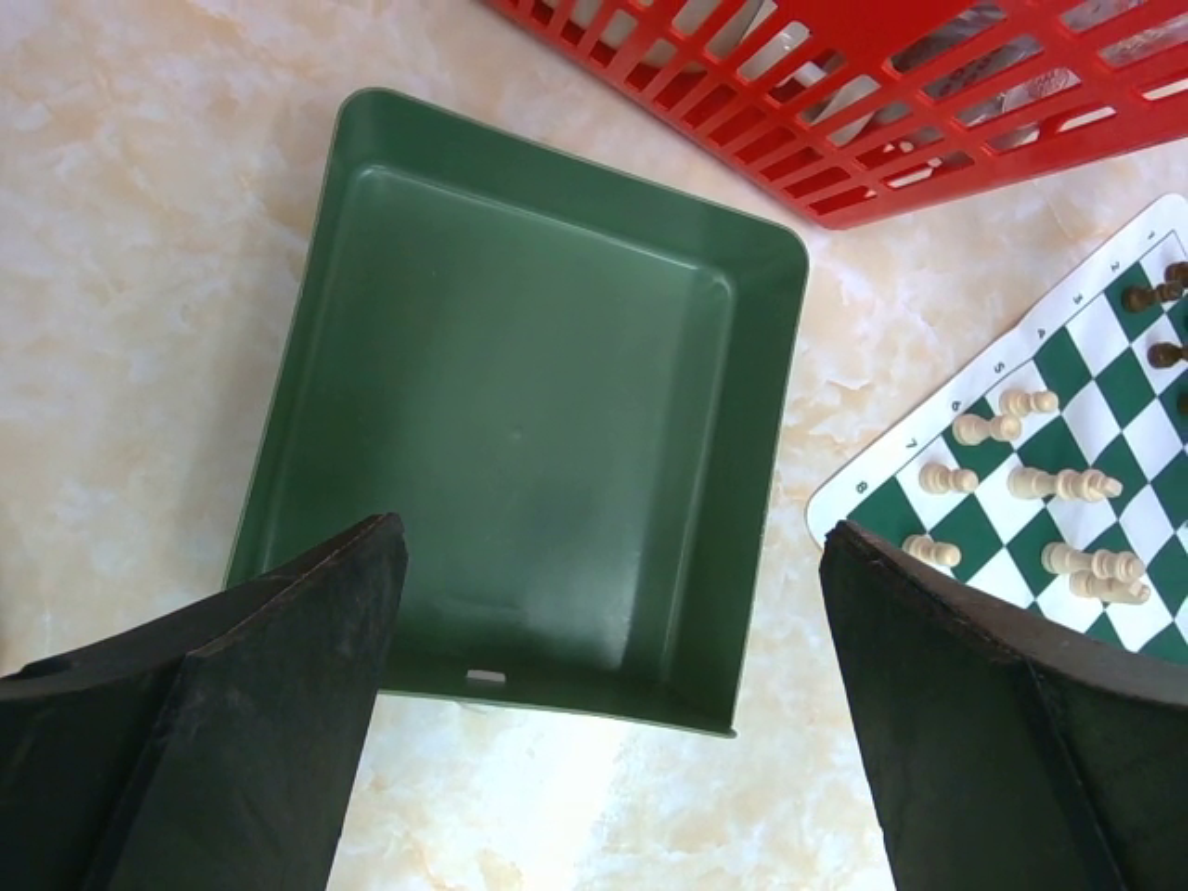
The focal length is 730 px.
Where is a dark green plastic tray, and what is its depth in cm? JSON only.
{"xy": [539, 353], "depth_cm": 31.5}
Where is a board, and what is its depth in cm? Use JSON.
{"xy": [1079, 348], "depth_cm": 41.3}
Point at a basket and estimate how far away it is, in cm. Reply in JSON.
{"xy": [864, 112], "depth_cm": 25.4}
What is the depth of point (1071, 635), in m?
0.089
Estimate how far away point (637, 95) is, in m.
0.314
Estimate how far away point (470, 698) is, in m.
0.247
